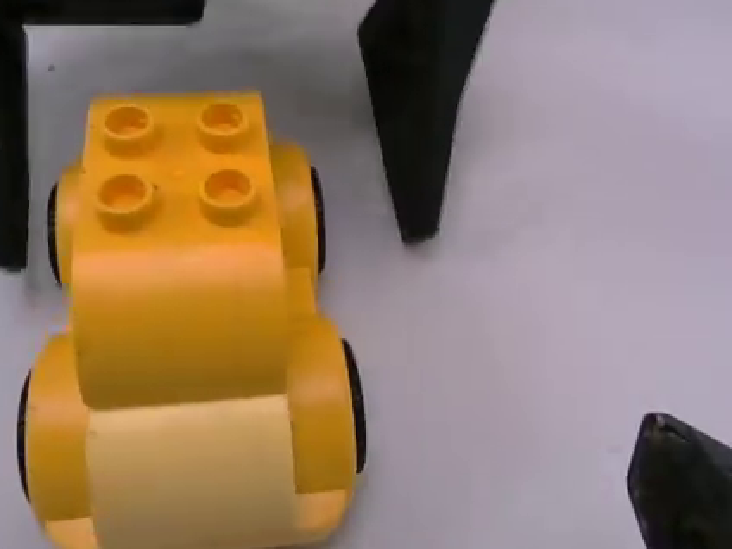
Question: aim check on the studded yellow block located at <195, 425>, tolerance 30 millimetres
Answer: Yes.

Question: how far forward along the approach axis is the studded yellow block located at <195, 425> relative to the finger tips
Give it in mm.
Answer: 12 millimetres.

